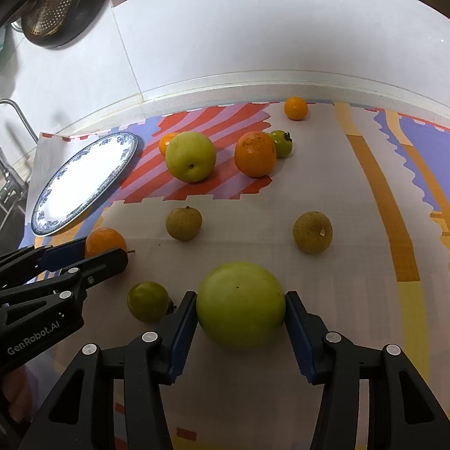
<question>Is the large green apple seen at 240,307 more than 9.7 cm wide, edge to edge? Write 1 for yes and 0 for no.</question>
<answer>0</answer>
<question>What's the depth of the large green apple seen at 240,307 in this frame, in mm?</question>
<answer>Around 91 mm.</answer>
